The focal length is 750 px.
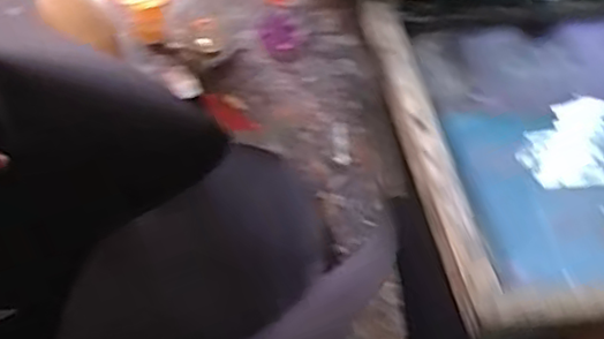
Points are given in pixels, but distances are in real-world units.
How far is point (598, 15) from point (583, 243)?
1.307 ft

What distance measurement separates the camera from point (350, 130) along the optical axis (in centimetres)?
97.7

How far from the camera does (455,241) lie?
689mm

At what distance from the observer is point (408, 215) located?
3.005 ft

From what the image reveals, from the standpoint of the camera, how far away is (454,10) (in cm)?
100.9

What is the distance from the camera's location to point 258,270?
78.2 centimetres

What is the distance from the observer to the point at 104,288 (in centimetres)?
76.5

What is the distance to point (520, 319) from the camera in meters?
0.624

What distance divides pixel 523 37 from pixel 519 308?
0.467 m

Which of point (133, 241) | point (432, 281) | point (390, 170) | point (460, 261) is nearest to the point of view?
point (460, 261)

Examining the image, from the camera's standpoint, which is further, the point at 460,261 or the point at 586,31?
the point at 586,31

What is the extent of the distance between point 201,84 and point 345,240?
27.8cm

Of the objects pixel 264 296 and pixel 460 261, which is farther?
pixel 264 296

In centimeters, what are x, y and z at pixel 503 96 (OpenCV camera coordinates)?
(23.9, -8.7, 89.2)

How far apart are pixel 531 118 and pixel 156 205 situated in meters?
0.439

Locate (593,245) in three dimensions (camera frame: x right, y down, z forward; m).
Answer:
(0.282, 0.073, 0.729)

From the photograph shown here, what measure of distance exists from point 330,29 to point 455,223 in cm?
43.5

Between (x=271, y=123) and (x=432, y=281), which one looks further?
(x=271, y=123)

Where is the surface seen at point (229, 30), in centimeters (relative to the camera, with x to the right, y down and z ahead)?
(-9.8, -18.9, 102.1)

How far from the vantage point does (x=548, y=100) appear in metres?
0.890

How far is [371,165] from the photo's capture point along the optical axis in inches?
37.46

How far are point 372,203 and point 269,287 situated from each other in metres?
0.205

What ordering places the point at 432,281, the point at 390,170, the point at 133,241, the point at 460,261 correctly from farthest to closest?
the point at 390,170
the point at 432,281
the point at 133,241
the point at 460,261
